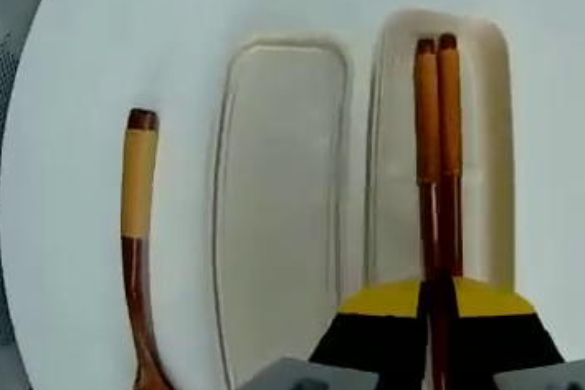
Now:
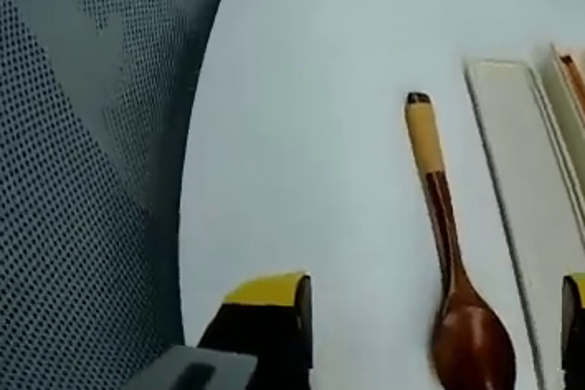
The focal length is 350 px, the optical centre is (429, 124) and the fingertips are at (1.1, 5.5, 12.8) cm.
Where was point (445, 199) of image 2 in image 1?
[136, 274]
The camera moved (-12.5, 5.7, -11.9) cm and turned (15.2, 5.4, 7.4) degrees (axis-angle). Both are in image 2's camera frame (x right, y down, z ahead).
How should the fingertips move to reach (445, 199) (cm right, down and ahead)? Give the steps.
In image 1: (136, 274)
Lens distortion: too large to triangulate
Depth ~ 18.2 cm
Right of the camera = (x - centre x) * depth / focal length = (445 - 429) * 18.2 / 350 = 0.8 cm
Down from the camera = (y - centre y) * depth / focal length = (199 - 124) * 18.2 / 350 = 3.9 cm
From the fingertips = (right, down, depth) - fingertips = (0.8, 3.9, 18.2) - (1.1, 5.5, 12.8) = (-0.3, -1.6, 5.4) cm
Between the fingers? no
